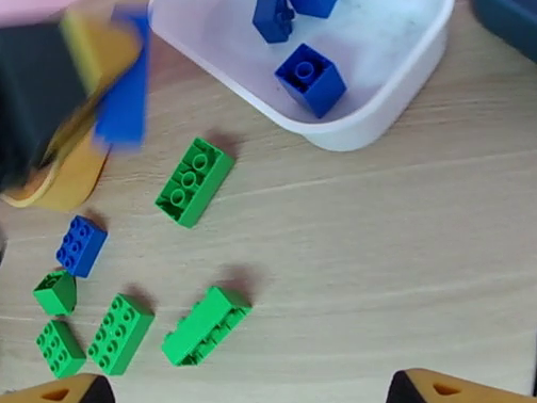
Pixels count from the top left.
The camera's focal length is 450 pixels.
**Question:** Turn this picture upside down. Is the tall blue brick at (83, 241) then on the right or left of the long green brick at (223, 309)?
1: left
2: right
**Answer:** 2: right

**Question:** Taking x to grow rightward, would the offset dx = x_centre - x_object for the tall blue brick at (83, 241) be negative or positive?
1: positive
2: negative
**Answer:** 1: positive

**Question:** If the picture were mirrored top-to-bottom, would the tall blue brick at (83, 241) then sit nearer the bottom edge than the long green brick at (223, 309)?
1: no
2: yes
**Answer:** 2: yes

